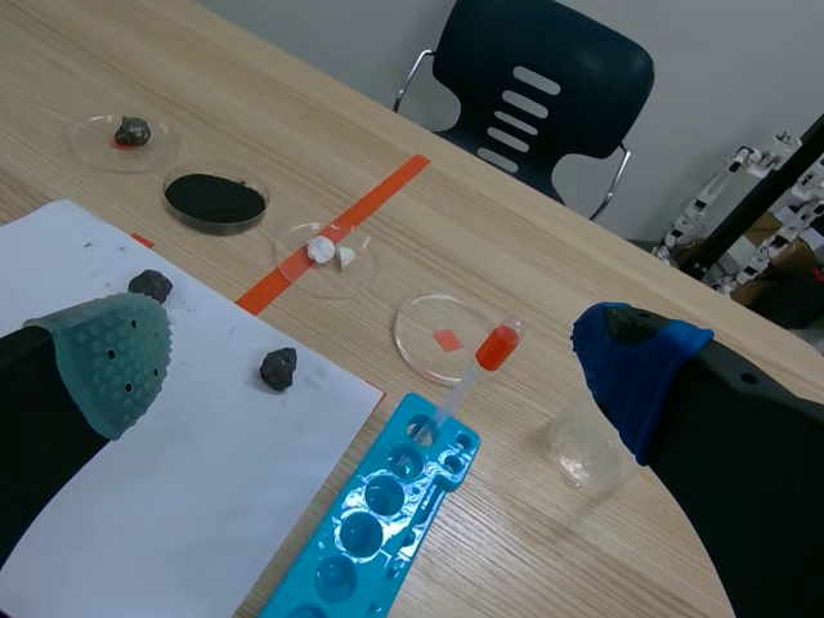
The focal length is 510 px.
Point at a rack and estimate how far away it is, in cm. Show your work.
Pixel: (380, 515)
Edges: (334, 502), (415, 557)
Size in pixels = √((415 - 334)² + (557 - 502)²) = 98 px
Physical size ≈ 4.7 cm
Distance = focal length · physical size / size in pixels = 510 · 4.7 / 98 = 24.5 cm
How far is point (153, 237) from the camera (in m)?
0.40
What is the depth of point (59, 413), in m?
0.08
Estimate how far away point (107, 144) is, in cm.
44.9
